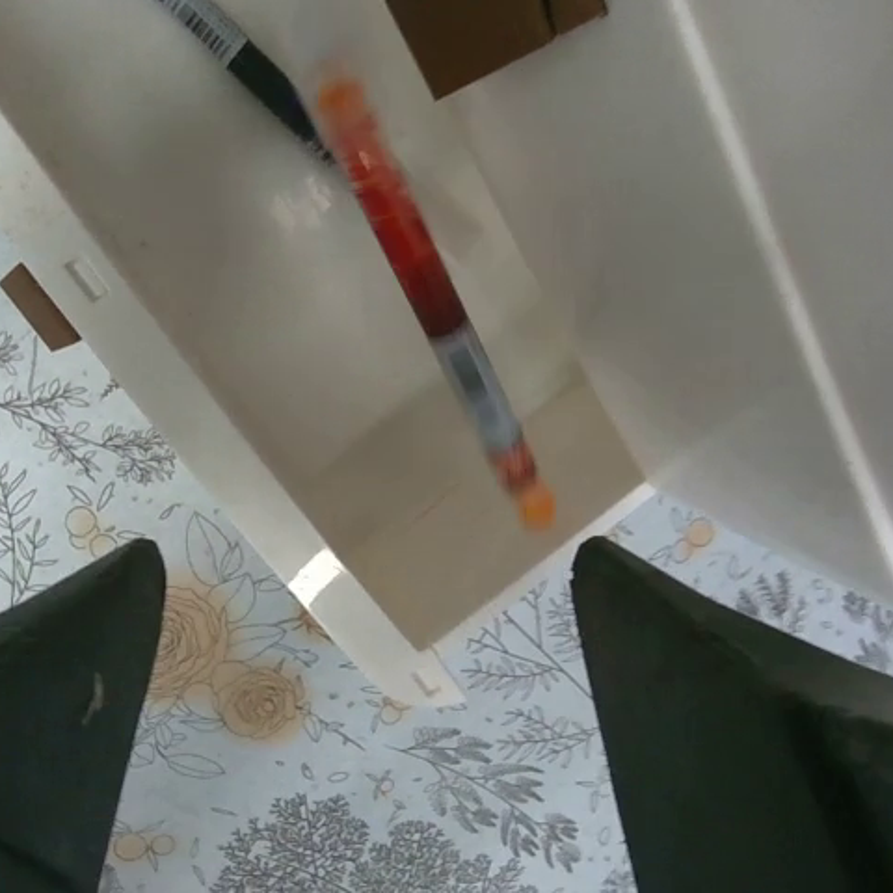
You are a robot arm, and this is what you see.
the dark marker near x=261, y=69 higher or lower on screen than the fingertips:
higher
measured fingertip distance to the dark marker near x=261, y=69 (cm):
14
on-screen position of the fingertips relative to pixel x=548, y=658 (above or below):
above
